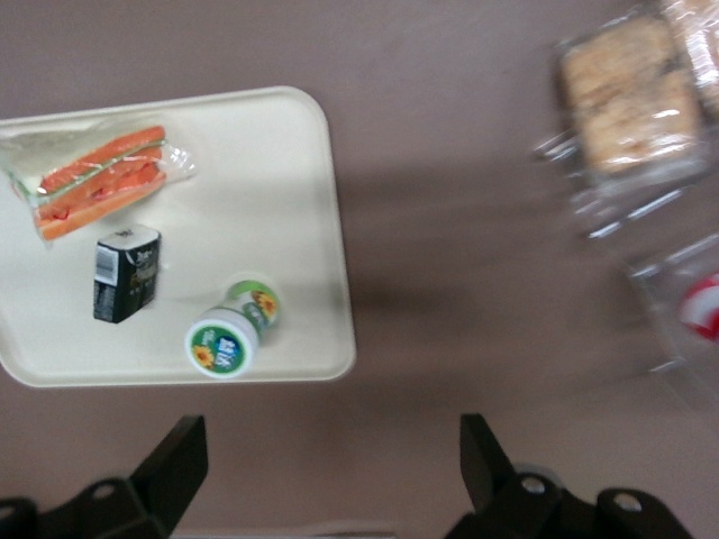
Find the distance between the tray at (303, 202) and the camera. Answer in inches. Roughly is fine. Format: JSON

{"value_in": 15}

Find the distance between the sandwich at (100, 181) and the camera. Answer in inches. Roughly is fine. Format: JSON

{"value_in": 12}

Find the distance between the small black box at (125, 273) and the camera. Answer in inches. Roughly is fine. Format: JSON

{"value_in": 14}

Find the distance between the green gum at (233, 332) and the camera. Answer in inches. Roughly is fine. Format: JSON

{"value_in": 13}

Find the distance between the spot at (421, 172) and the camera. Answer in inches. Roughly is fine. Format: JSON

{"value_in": 14}

